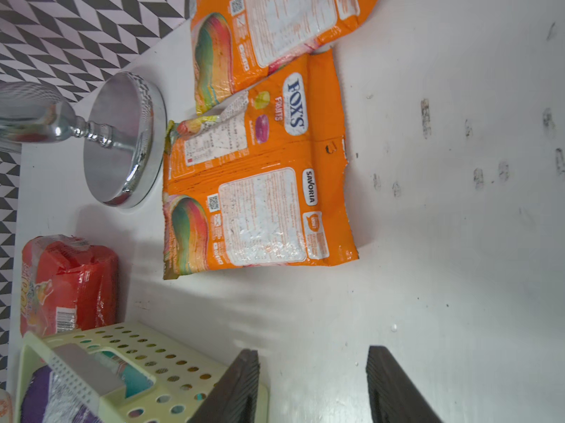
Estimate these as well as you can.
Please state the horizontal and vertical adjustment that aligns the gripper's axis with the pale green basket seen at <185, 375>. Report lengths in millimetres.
82 millimetres to the left and 85 millimetres down.
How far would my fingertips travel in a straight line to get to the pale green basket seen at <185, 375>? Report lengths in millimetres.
126 millimetres.
